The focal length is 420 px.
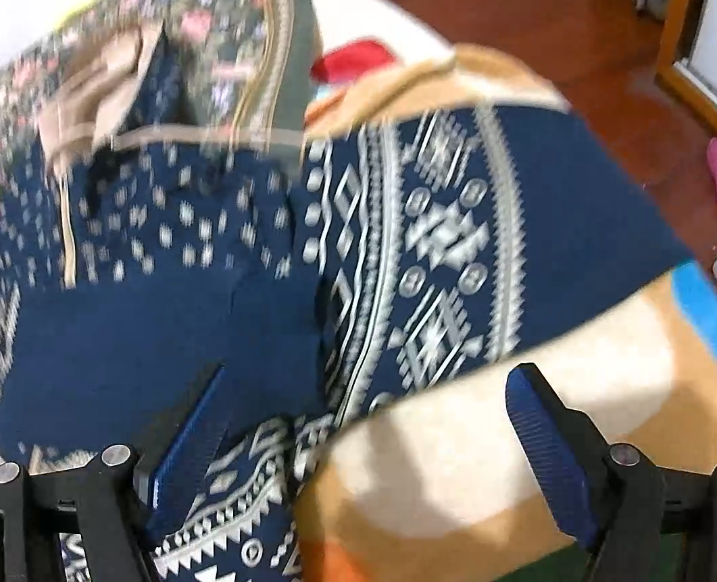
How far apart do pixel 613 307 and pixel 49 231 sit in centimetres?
41.9

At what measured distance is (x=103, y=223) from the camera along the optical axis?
0.922ft

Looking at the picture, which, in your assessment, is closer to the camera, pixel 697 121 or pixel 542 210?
pixel 542 210

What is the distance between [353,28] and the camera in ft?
1.288

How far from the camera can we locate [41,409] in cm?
22.9

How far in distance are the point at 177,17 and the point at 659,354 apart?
61.0 centimetres

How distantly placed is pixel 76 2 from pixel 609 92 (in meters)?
1.678

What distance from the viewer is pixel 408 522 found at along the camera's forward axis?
158 mm

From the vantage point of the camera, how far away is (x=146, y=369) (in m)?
0.220

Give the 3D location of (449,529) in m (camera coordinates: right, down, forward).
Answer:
(0.037, 0.100, 0.151)

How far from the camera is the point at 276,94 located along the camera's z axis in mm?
317

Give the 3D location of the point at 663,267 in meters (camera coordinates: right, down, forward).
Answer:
(0.161, -0.010, 0.177)

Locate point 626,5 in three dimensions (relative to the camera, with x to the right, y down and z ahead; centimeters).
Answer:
(90.3, -94.2, 93.4)

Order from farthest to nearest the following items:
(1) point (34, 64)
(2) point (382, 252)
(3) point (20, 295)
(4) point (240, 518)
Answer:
1. (1) point (34, 64)
2. (3) point (20, 295)
3. (2) point (382, 252)
4. (4) point (240, 518)

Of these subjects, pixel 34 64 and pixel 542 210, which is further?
pixel 34 64

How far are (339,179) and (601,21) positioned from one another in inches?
51.12

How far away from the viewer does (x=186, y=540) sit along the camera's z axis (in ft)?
0.484

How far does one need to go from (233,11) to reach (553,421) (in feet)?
1.835

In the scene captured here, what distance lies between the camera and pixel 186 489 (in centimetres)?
7.5

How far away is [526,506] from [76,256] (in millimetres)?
349

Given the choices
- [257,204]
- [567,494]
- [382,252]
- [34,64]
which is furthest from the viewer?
[34,64]

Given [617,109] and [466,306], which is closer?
[466,306]

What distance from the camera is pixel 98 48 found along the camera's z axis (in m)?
0.390
